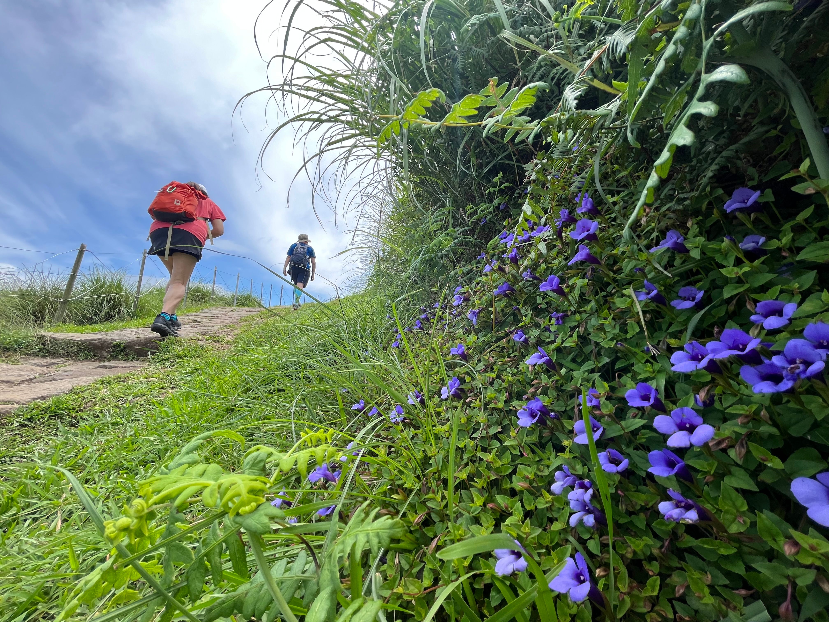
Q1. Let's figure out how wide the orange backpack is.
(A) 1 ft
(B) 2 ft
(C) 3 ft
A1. A

